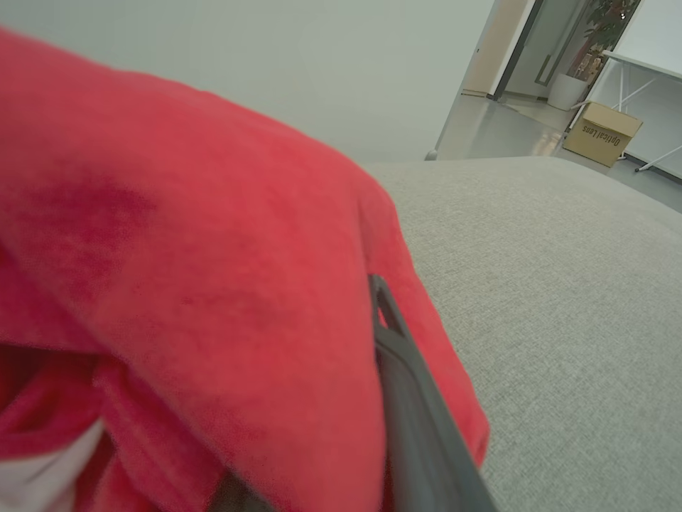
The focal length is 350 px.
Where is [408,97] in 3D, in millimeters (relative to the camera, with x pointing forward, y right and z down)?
(800, 156, -366)

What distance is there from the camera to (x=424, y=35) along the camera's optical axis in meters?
0.72

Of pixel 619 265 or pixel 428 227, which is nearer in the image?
pixel 428 227

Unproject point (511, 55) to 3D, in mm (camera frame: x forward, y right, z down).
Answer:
(3590, 1780, -2088)

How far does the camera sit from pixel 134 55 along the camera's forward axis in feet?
1.48

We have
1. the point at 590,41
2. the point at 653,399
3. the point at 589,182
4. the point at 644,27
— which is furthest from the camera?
the point at 590,41

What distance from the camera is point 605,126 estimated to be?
7.891ft

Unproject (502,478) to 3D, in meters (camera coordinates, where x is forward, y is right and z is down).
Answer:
(0.155, 0.073, 0.101)

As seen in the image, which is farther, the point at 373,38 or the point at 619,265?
the point at 373,38

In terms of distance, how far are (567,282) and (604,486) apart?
180 mm

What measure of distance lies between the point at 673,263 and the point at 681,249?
0.08 metres

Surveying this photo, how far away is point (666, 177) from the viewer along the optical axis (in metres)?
2.71

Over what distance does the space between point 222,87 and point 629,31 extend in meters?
3.46

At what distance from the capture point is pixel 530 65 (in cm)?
380.5

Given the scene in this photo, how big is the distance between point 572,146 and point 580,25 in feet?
7.76

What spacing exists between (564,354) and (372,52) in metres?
0.64

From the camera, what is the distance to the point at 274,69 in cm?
57.6

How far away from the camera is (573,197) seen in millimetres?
512

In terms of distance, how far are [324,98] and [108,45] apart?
0.36 metres

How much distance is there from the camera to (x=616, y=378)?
22.7 cm

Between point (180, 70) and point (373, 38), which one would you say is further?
point (373, 38)

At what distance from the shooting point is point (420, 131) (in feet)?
2.96

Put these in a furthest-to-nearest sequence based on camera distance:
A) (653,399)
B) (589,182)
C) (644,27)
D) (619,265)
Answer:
(644,27) → (589,182) → (619,265) → (653,399)
